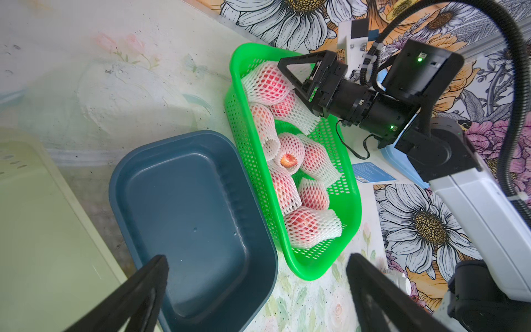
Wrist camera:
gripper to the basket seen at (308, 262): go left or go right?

right

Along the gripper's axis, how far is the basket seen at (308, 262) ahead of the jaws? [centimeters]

13.6 centimeters

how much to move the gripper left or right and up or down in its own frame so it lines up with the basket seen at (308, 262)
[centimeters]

7.9 centimeters right / 18.4 centimeters down

